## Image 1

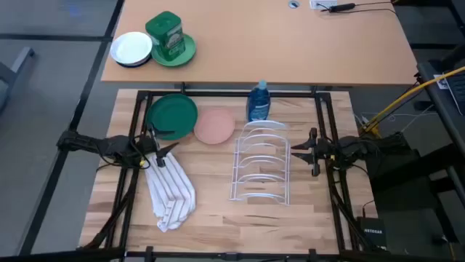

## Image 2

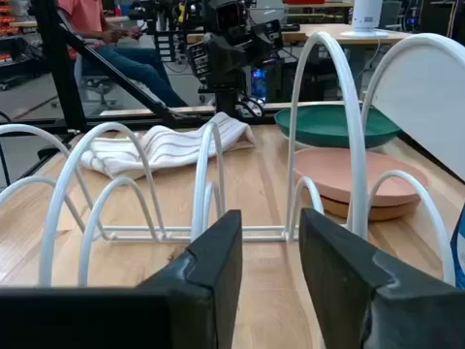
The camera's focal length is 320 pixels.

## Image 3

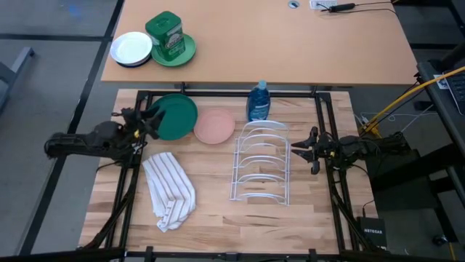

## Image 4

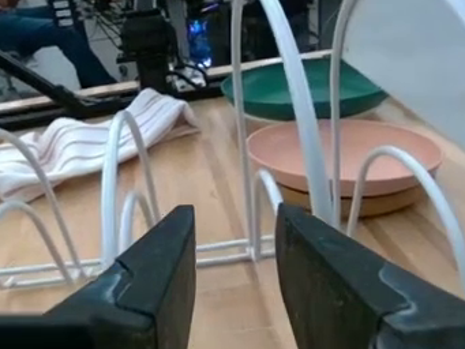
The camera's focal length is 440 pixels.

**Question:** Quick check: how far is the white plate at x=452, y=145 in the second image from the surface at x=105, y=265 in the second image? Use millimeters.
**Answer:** 346

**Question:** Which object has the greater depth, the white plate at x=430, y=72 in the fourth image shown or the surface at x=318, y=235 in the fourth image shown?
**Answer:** white plate at x=430, y=72 in the fourth image shown

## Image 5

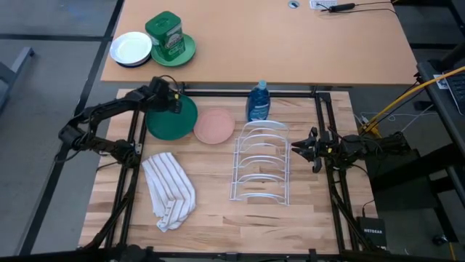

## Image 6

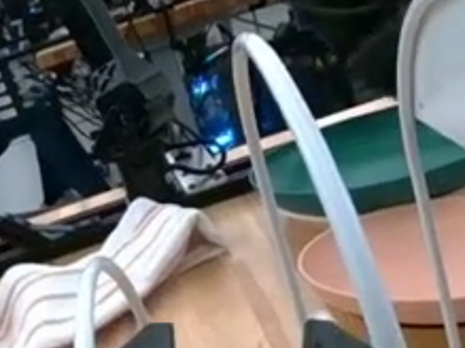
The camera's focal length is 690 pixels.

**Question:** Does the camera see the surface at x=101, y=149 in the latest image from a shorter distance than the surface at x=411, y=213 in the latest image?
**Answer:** Nope.

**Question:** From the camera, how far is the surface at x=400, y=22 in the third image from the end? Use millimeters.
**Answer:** 185

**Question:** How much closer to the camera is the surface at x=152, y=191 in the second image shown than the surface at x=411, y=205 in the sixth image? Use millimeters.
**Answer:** 225

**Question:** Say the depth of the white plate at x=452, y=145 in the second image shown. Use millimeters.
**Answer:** 155

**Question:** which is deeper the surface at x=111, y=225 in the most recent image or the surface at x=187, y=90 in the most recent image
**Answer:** surface at x=187, y=90 in the most recent image

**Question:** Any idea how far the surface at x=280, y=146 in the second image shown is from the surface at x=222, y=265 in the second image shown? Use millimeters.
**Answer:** 581

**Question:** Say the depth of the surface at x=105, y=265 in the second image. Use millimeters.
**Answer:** 357

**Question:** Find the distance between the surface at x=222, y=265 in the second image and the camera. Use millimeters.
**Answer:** 69

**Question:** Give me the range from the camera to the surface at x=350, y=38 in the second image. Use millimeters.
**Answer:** 1966

